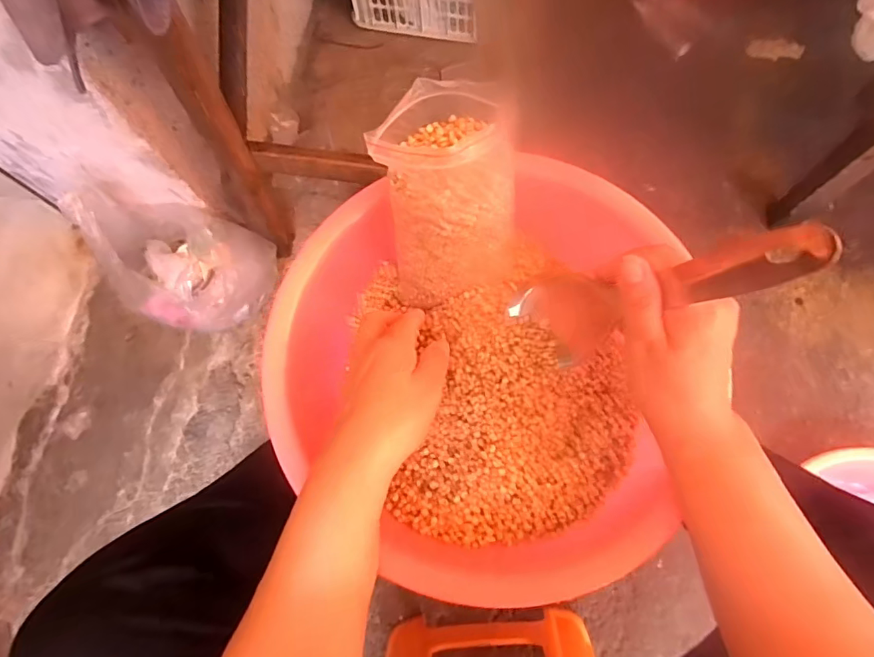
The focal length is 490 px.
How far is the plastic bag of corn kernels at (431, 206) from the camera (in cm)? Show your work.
Opposite edges: (423, 78), (432, 307)
Actual span ≈ 17.6 cm
Span in the image = √((432 − 423)² + (307 − 78)²) = 229 px
Distance = focal length × actual span ÷ span in the image = 490 × 17.6 ÷ 229 = 37.7 cm
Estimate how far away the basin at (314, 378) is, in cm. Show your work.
Opposite edges: (519, 152), (519, 607)
Actual span ≈ 36.8 cm
Span in the image = 607 − 152 = 455 px
Distance = focal length × actual span ÷ span in the image = 490 × 36.8 ÷ 455 = 39.6 cm
